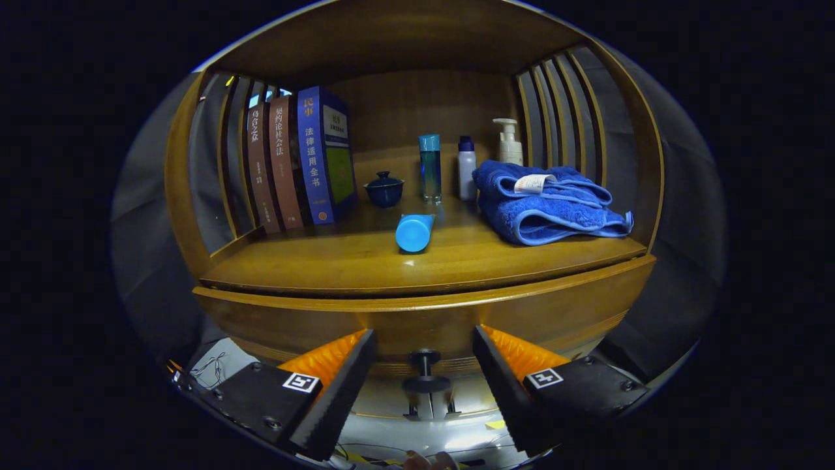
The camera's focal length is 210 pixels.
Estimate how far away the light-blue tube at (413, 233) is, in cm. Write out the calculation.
True size ~ 3.1 cm
Opposite edges: (395, 233), (430, 234)
Size in pixels = sqrt((430 - 395)**2 + (234 - 233)**2) = 35 px
Depth = focal length * true size / size in pixels = 210 * 3.1 / 35 = 18.6 cm
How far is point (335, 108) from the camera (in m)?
0.314
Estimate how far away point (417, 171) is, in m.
0.484
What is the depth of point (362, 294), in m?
0.139
